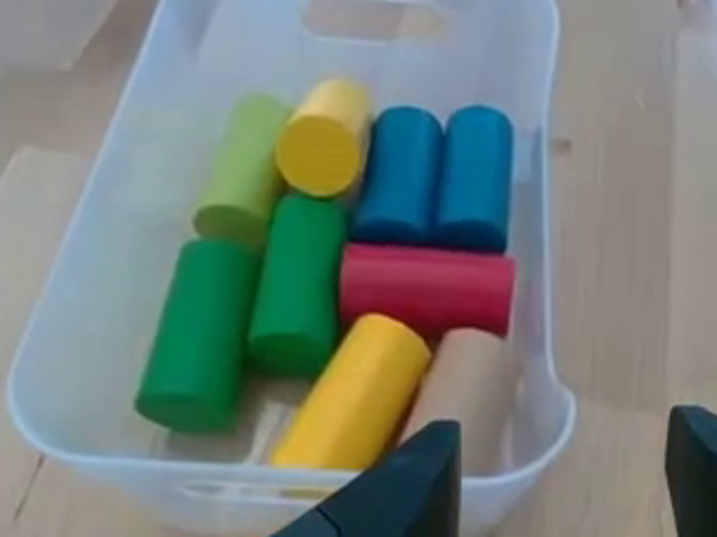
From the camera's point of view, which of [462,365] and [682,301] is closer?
[462,365]

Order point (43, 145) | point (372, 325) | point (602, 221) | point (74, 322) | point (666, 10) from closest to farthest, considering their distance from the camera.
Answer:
point (74, 322)
point (372, 325)
point (602, 221)
point (43, 145)
point (666, 10)

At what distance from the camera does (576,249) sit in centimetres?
31.0

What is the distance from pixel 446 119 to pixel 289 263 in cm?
11.7

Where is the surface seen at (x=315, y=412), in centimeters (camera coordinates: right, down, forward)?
(-1.2, 4.5, 23.9)

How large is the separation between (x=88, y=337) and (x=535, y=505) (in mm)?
151

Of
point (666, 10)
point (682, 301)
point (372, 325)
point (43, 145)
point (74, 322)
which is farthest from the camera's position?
point (666, 10)

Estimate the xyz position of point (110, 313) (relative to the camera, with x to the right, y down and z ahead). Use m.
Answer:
(-0.080, 0.015, 0.264)

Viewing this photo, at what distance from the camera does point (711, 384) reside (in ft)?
0.885

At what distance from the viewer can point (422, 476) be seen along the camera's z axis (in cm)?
7.9

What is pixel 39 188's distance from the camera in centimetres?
34.3

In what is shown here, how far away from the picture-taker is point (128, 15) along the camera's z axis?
408mm

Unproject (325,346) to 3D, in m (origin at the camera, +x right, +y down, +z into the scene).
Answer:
(-0.010, 0.026, 0.257)

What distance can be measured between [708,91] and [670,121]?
0.032m

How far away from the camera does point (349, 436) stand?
9.17 inches

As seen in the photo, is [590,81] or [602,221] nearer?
[602,221]

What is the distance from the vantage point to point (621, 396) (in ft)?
0.884

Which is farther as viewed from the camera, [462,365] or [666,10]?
[666,10]

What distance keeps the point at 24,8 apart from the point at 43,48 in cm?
3.4

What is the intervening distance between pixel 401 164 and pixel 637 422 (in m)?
0.130

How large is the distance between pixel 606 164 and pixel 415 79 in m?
0.093

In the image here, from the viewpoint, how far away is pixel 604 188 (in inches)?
12.98

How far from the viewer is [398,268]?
10.49 inches
